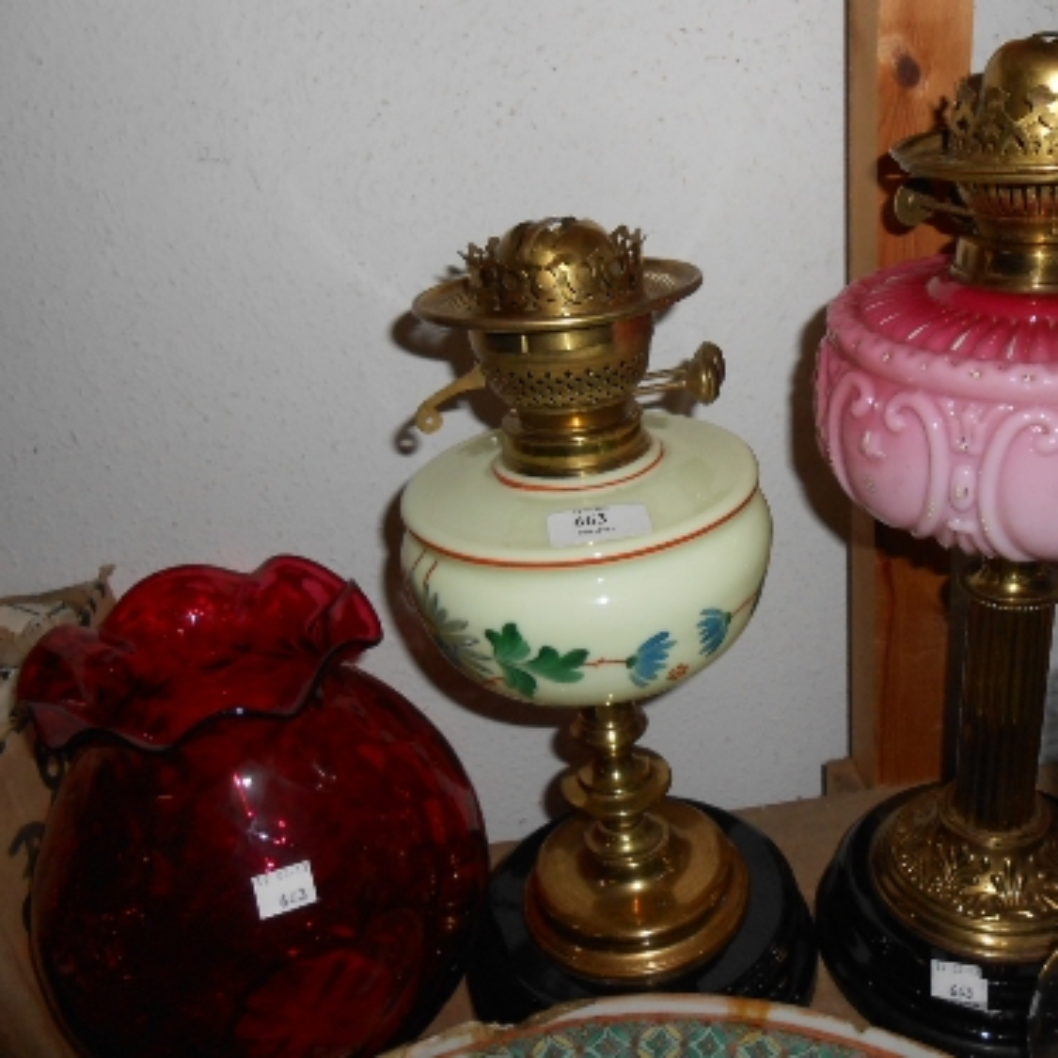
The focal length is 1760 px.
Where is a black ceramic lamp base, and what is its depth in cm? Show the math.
Position in the image: (729, 974)
Opposite edges: (472, 955), (813, 926)
Span in pixels = √((813 − 472)² + (955 − 926)²) = 342 px
True span ≈ 15.0 cm
Distance from the camera = focal length × true span ÷ span in pixels = 1760 × 15.0 ÷ 342 = 77.2 cm
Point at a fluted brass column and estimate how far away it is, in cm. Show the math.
Position in the image: (991, 802)
Opposite edges: (971, 957), (1017, 562)
Span in pixels = √((1017 − 971)² + (957 − 562)²) = 398 px
True span ≈ 17.3 cm
Distance from the camera = focal length × true span ÷ span in pixels = 1760 × 17.3 ÷ 398 = 76.5 cm
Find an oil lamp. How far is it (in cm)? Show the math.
Position in the image: (599, 619)
Opposite edges: (543, 224), (650, 986)
Span in pixels = √((650 − 543)² + (986 − 224)²) = 769 px
True span ≈ 30.4 cm
Distance from the camera = focal length × true span ÷ span in pixels = 1760 × 30.4 ÷ 769 = 69.6 cm
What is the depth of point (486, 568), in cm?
67.2
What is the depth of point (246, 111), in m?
0.761
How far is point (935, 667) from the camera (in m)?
0.895
